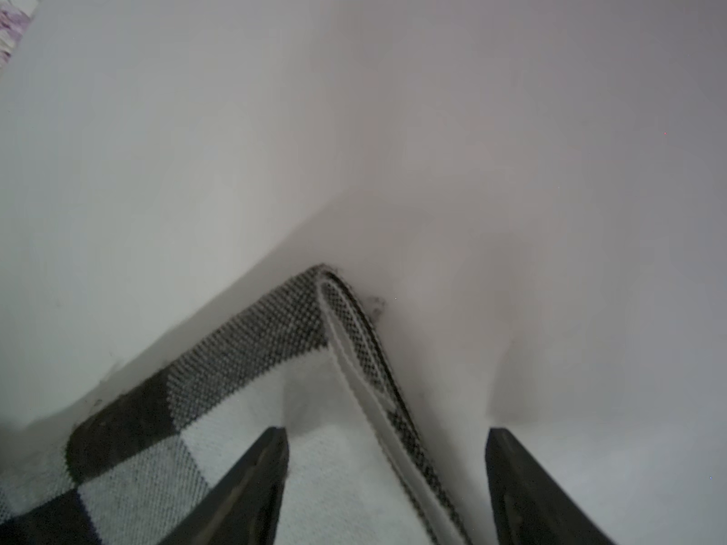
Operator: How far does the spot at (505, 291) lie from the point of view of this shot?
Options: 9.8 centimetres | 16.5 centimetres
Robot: 9.8 centimetres
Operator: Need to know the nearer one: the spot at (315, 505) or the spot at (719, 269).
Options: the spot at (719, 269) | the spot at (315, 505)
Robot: the spot at (719, 269)
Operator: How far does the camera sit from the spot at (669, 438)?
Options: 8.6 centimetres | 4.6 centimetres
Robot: 8.6 centimetres
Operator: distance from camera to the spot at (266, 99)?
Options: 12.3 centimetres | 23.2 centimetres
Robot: 12.3 centimetres
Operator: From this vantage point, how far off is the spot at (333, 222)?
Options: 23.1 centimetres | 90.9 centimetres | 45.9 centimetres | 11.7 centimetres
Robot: 11.7 centimetres
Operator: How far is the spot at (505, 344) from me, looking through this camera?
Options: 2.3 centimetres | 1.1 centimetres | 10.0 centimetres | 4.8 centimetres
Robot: 10.0 centimetres
